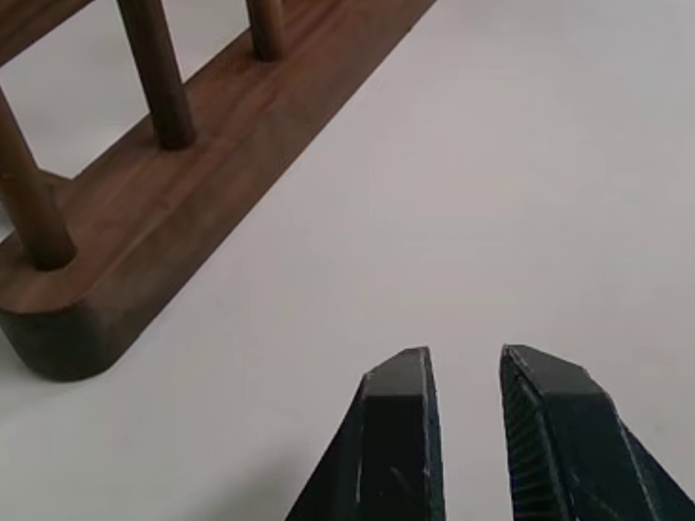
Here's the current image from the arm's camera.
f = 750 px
viewer distance to the spot at (383, 38) - 23 cm
viewer distance to the spot at (173, 408) - 15 cm
viewer distance to the spot at (296, 10) - 21 cm
viewer distance to the spot at (629, 476) - 7 cm
viewer distance to the spot at (19, 304) - 14 cm
